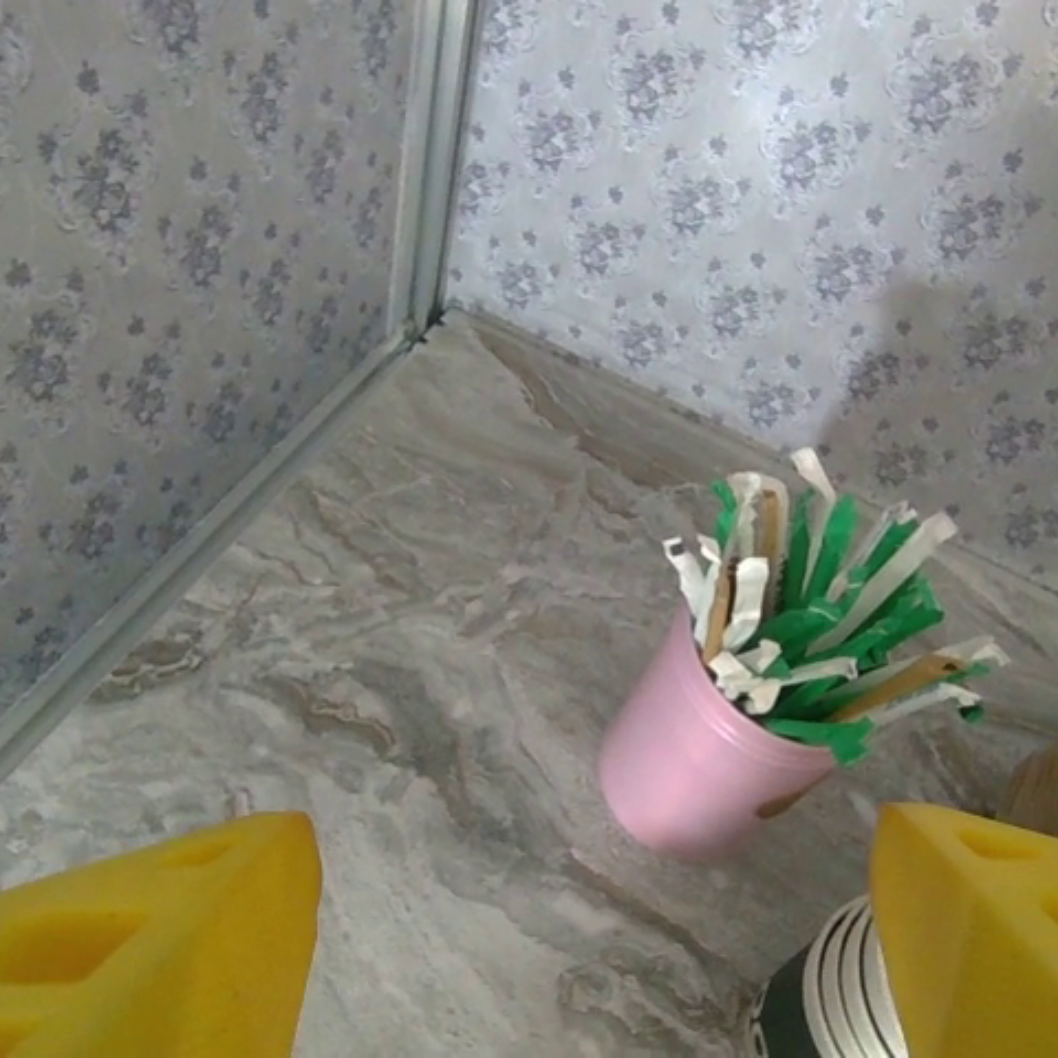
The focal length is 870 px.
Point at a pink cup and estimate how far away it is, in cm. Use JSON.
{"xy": [693, 776], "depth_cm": 42.2}
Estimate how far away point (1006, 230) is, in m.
0.553
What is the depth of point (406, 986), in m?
0.420
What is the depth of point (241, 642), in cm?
51.1
